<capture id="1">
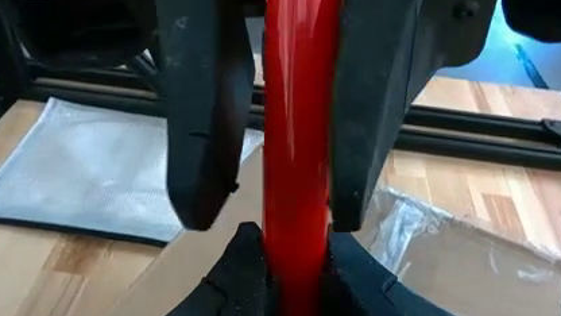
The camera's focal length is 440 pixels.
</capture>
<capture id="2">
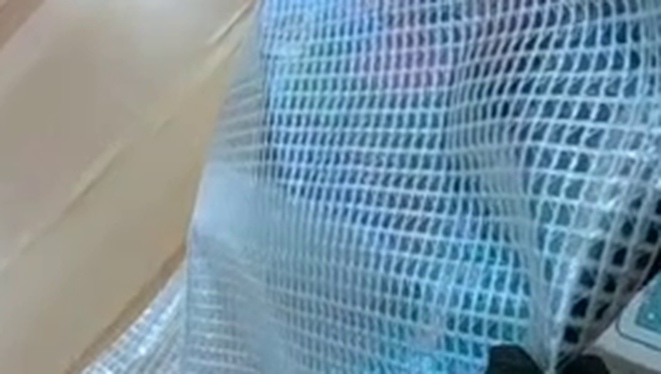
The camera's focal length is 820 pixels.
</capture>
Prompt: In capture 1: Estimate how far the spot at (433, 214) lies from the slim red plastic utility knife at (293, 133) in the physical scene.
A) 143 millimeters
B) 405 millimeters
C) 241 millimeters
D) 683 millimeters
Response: C) 241 millimeters

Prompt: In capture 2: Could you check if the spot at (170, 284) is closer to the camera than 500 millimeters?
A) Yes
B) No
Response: A) Yes

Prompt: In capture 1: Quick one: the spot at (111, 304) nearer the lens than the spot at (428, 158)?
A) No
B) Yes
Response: B) Yes

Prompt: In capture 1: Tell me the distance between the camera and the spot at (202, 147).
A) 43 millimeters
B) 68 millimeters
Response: B) 68 millimeters

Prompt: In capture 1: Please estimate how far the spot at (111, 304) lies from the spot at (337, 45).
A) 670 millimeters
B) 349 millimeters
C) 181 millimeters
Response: B) 349 millimeters

